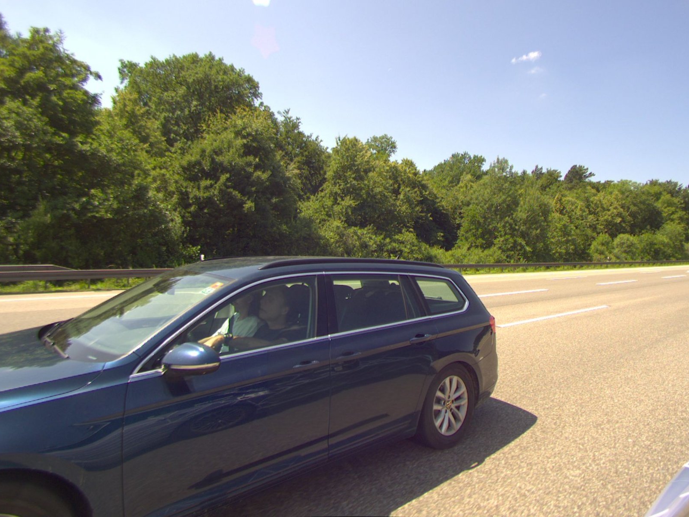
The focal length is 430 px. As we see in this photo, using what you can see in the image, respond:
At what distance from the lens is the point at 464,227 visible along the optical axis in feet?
162

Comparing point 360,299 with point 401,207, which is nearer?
point 360,299

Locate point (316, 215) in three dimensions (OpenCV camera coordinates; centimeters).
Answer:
(-202, -303, 3133)

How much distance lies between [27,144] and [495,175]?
145 ft

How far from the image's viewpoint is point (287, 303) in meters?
4.10

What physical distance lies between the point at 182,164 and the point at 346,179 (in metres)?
14.5

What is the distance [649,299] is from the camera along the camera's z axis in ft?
46.8

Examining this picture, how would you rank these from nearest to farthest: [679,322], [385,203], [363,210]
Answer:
[679,322] < [363,210] < [385,203]

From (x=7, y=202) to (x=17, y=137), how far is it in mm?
4274

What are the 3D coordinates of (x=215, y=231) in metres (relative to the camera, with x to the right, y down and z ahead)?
(-7.60, -1.56, 25.50)

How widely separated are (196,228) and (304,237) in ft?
24.2

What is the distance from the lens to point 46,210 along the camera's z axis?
19.5 metres

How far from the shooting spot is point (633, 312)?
10.8 m

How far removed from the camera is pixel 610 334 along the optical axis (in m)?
7.88

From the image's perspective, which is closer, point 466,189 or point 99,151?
point 99,151

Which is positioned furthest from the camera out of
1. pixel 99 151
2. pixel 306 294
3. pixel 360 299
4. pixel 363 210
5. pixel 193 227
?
pixel 363 210

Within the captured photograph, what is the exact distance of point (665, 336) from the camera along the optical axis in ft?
25.4

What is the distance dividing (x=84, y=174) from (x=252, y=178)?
9.48 meters

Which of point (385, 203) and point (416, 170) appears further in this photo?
point (416, 170)

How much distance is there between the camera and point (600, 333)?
315 inches

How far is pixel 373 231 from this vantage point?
33564 mm

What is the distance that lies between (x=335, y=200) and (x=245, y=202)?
12.2 m

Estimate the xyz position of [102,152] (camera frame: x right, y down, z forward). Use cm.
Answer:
(-1151, -485, 2055)
